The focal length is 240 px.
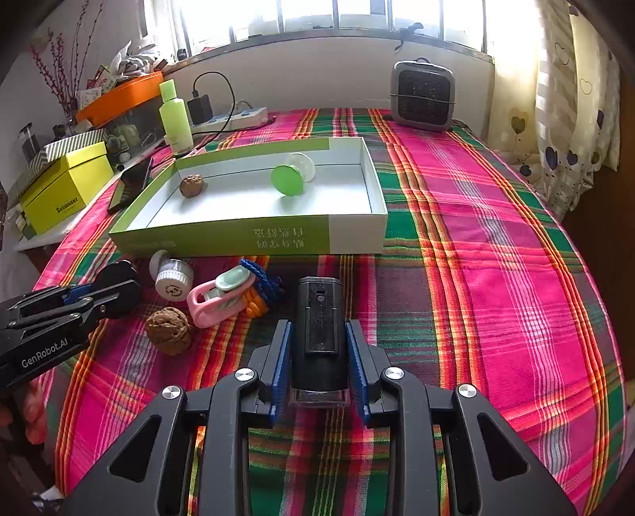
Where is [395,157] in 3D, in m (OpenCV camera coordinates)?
(0.100, -0.137, 0.275)

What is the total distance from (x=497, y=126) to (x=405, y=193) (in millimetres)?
564

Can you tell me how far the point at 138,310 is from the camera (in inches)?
6.07

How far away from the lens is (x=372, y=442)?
92mm

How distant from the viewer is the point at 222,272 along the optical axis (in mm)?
173

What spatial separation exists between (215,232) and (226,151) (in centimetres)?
15.0

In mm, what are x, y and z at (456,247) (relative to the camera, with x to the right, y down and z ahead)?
(111, -15, 170)

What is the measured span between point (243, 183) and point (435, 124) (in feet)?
1.148

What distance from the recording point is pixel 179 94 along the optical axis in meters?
0.510

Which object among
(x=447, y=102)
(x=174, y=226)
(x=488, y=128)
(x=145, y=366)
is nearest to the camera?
(x=145, y=366)

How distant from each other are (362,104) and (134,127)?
2.010 feet

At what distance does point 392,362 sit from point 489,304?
8.2cm

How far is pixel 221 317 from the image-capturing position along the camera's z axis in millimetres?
137

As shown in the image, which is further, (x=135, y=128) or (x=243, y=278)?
(x=135, y=128)

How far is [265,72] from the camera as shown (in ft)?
1.589

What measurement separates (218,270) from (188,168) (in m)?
0.185

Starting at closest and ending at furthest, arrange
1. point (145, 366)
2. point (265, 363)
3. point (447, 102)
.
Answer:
point (265, 363) → point (145, 366) → point (447, 102)

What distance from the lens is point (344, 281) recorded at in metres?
0.159

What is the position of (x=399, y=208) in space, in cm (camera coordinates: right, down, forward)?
(7.5, -5.1, 20.4)

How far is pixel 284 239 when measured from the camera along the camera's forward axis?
0.164 m

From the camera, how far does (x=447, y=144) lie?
32.2cm

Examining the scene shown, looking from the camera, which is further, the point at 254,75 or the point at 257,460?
the point at 254,75

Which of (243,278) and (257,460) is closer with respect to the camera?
(257,460)
